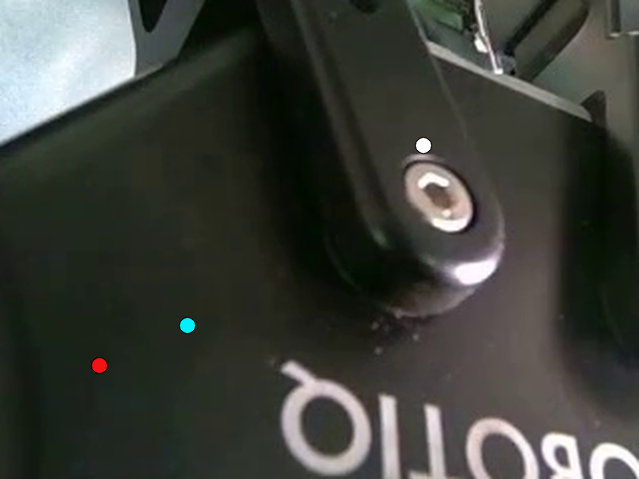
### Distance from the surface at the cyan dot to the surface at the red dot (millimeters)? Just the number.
7

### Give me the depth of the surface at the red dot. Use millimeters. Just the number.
60

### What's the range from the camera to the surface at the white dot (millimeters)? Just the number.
74

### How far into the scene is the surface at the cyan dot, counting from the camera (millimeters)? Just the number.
64

